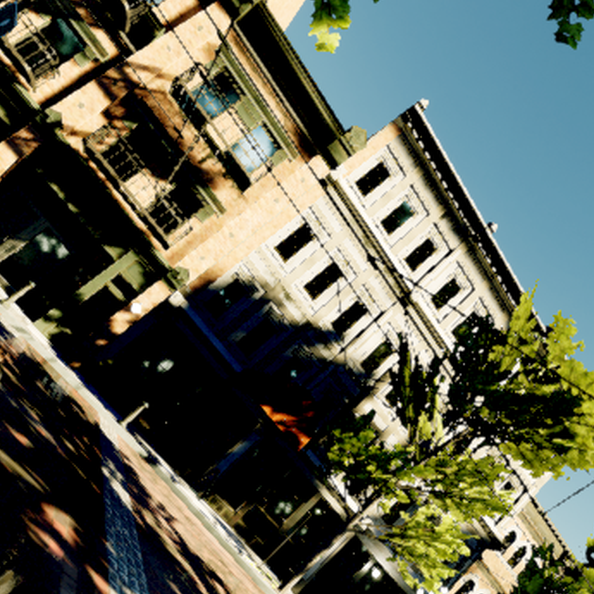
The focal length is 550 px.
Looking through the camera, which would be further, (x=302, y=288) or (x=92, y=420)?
(x=302, y=288)

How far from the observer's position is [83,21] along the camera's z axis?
16574mm

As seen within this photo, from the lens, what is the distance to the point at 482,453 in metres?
20.8

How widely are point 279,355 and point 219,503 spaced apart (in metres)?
5.34

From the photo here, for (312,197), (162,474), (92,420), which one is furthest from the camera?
(312,197)

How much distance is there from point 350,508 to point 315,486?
1.60 metres

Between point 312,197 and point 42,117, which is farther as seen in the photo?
point 312,197

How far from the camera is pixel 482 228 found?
20824 millimetres

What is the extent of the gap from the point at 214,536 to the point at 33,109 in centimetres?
1201

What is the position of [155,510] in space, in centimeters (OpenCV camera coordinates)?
(-254, 391, 973)

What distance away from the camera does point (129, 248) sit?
16.7m

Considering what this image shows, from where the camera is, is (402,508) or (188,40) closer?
(188,40)

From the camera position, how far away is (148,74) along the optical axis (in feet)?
55.9

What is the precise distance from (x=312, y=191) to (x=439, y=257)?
5.56 metres

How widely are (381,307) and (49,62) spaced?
11920 mm

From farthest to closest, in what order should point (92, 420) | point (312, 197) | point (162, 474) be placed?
point (312, 197) > point (162, 474) > point (92, 420)

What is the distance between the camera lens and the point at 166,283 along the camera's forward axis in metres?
16.7

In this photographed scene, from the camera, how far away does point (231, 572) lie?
11280 millimetres

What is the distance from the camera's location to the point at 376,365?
65.4 feet

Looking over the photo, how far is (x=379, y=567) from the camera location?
1902cm

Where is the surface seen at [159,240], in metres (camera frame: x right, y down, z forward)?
(-3.91, -1.49, 16.78)

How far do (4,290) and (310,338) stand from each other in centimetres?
919

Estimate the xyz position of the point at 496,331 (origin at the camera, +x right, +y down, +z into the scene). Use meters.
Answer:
(6.24, 1.13, 16.72)
